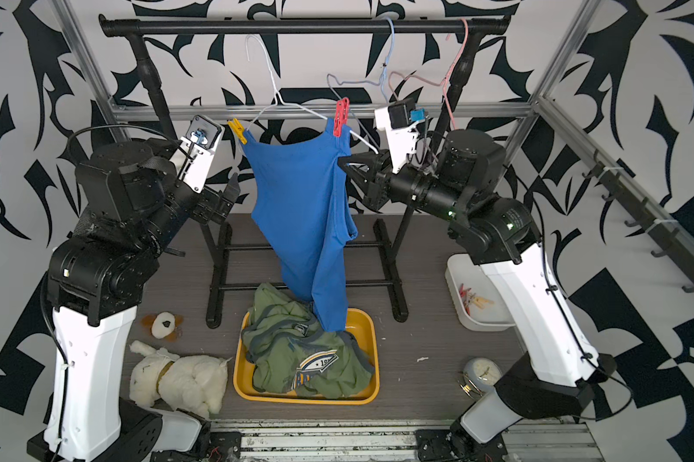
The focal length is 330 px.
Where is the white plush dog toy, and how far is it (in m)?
(197, 384), 0.741 m
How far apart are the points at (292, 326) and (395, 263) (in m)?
0.427
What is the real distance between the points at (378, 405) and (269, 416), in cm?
26.9
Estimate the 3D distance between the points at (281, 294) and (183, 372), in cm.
31.0
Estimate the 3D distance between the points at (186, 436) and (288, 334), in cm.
30.3
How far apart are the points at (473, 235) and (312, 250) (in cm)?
37.5
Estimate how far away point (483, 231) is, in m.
0.403
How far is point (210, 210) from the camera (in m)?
0.465
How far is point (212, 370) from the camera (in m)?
0.771
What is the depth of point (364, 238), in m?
1.174
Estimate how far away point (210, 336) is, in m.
0.936
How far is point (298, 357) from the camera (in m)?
0.796
